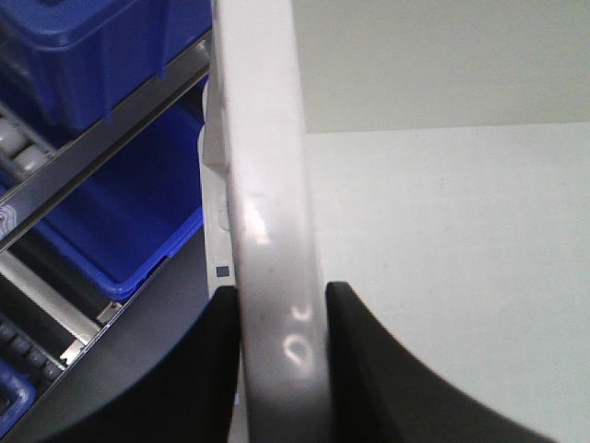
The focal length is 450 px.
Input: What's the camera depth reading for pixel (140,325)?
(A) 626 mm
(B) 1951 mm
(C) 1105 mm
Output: (C)
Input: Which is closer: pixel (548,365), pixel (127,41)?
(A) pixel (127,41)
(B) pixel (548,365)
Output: (B)
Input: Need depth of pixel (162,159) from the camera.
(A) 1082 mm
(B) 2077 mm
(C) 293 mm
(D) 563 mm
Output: (A)
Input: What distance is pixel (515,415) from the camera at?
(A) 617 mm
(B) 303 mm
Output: (B)
